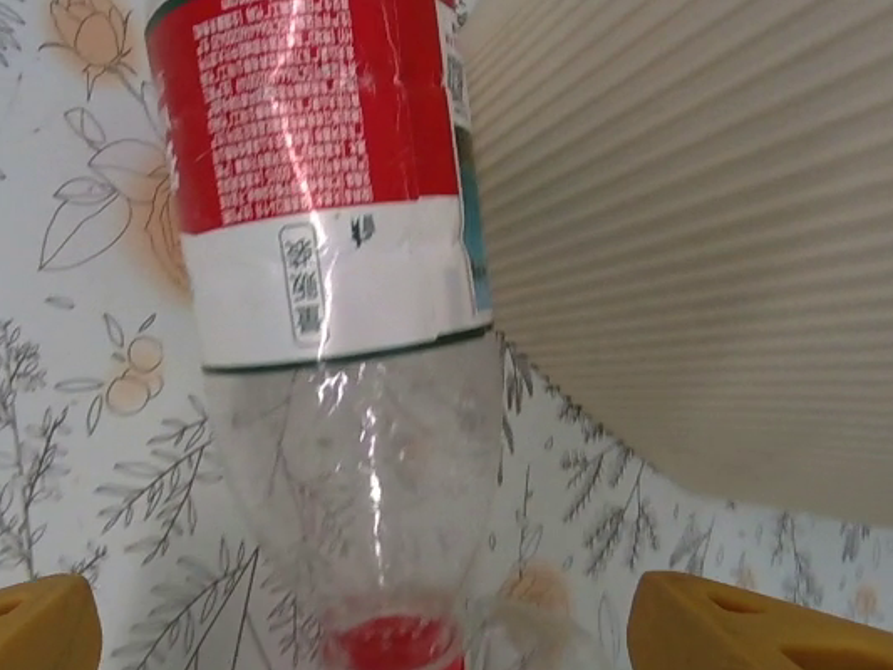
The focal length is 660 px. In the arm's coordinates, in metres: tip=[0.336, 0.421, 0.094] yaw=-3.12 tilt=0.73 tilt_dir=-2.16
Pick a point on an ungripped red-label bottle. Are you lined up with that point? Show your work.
Ungripped red-label bottle: pixel (317, 185)
Going straight down, the gripper lands at: (223, 541)
Gap right in the picture ≈ -0.004 m
Gap up in the picture ≈ 0.065 m
Picture right, in the arm's axes = (cos(yaw), sin(yaw)) = (cos(-3.12), sin(-3.12)) = (-1.000, -0.022)
Picture up, in the arm's axes = (-sin(yaw), cos(yaw)) = (0.022, -1.000)
Move = gap right × picture right + gap up × picture up = -0.004 × (-1.000, -0.022) + 0.065 × (0.022, -1.000) = (0.005, -0.065) m
Target = tip + move = (0.336, 0.421) + (0.005, -0.065) = (0.341, 0.356) m
Distance to move = √(0.005² + (-0.065)²) = 0.065 m
Lined up (within 0.02 m)? 0.065 ≥ 0.02, so no
